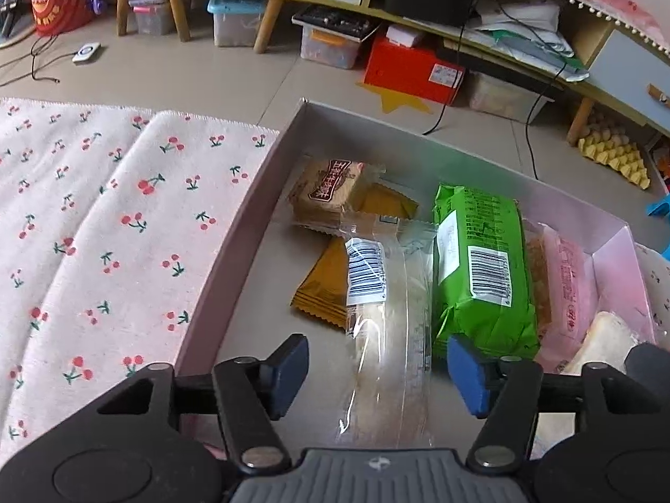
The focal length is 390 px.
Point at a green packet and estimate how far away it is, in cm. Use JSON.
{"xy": [479, 272], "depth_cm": 18.5}
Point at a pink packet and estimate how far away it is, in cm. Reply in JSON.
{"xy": [566, 282], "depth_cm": 22.3}
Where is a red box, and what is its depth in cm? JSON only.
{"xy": [413, 68], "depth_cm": 84.9}
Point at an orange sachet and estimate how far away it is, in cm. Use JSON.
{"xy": [323, 285], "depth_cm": 19.6}
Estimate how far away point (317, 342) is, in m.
0.191
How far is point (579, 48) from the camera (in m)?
0.786
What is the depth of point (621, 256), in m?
0.250
